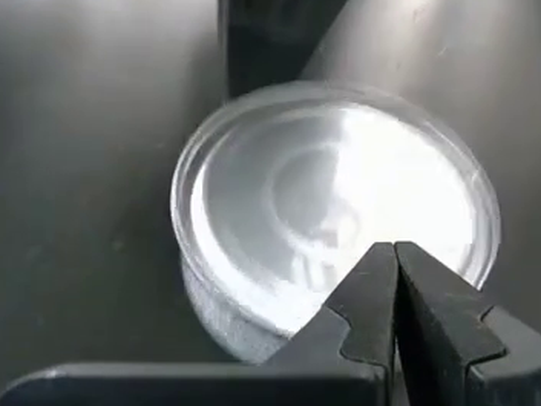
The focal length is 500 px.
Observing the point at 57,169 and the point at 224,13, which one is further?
the point at 57,169

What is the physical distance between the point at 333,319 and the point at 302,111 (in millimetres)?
81

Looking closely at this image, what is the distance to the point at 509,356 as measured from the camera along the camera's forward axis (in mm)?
57

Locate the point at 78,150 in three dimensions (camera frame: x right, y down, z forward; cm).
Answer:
(-6.2, -1.8, 17.6)

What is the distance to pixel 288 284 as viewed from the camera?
0.115 metres

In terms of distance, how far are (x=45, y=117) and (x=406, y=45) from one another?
15.6 centimetres

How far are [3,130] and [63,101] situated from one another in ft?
0.070

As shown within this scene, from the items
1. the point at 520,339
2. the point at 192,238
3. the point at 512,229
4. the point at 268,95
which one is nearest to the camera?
the point at 520,339

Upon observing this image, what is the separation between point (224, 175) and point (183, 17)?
129mm

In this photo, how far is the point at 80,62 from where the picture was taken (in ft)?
0.672

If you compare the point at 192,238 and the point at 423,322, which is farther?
the point at 192,238

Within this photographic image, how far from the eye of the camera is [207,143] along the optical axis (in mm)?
134

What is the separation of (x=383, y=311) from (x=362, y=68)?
0.540 ft

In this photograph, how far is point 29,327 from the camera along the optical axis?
0.138 metres

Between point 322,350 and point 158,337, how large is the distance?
84mm

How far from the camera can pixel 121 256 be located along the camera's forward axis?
152 millimetres

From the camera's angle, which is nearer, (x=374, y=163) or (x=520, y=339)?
(x=520, y=339)

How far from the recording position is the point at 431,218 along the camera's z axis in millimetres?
125

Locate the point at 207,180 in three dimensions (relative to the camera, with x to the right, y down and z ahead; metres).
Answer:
(-0.015, -0.006, 0.128)

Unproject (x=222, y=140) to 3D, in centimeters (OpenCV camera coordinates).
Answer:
(-1.2, -1.7, 13.5)

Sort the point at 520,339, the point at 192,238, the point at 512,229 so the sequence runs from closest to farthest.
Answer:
1. the point at 520,339
2. the point at 192,238
3. the point at 512,229

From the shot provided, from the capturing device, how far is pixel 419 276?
0.083m

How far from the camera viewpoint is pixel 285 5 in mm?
146
